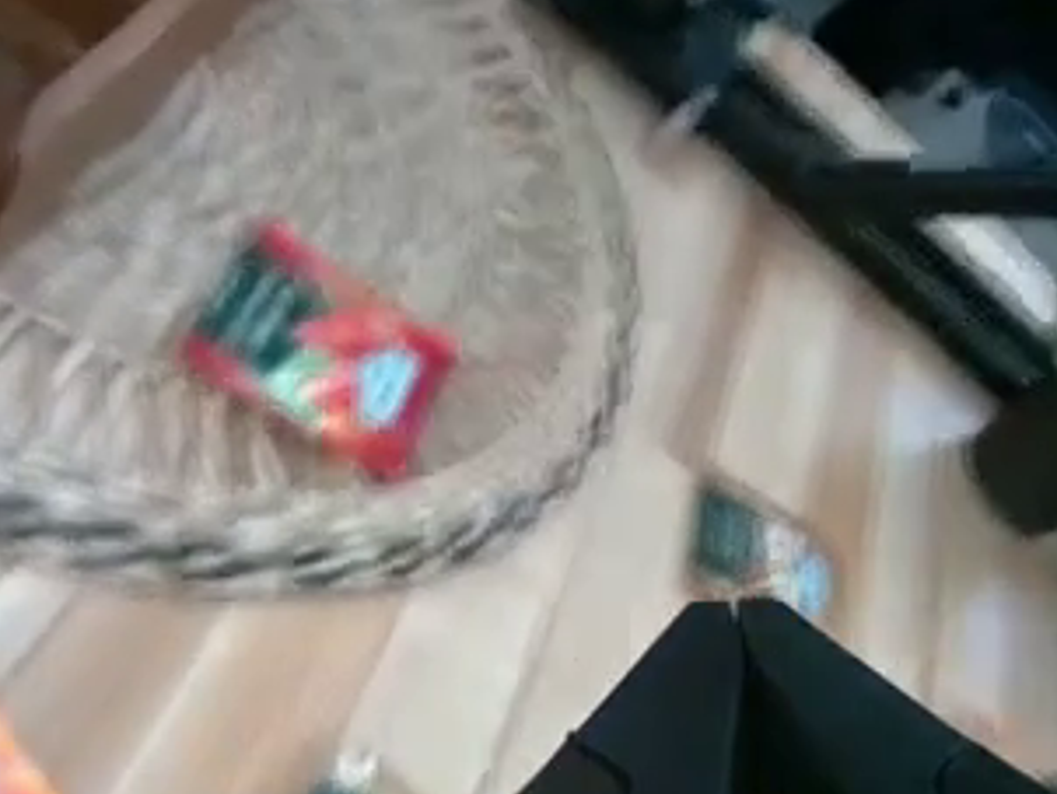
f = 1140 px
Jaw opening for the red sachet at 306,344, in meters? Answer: 0.07 meters
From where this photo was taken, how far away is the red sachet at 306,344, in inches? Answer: 14 inches
